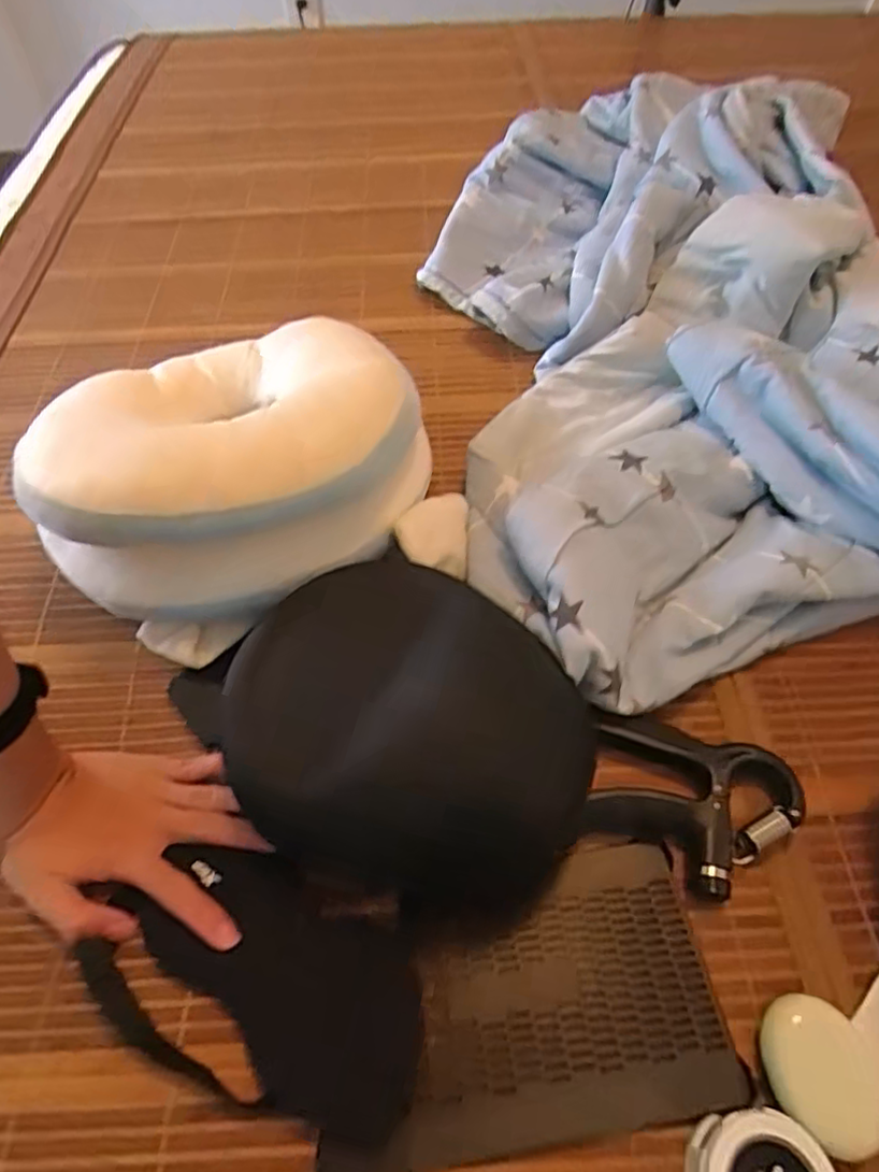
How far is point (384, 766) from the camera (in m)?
0.370
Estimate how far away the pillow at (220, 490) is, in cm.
51.6
